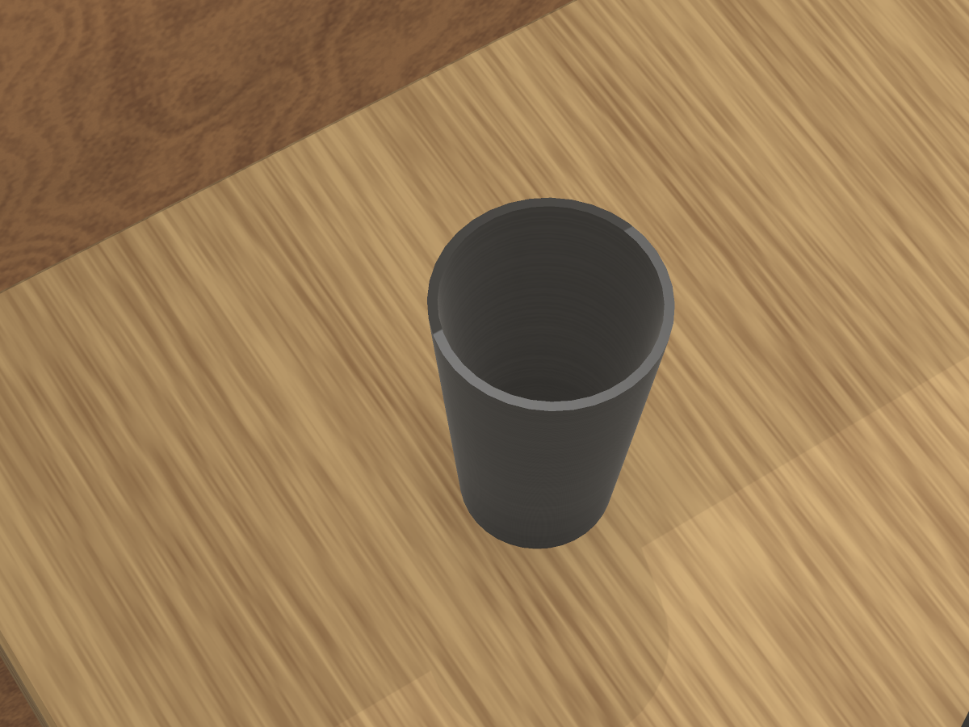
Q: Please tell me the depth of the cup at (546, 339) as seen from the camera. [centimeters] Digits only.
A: 81.0
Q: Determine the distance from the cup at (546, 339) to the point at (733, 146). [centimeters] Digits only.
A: 13.4
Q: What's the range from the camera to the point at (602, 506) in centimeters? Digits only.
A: 81.8
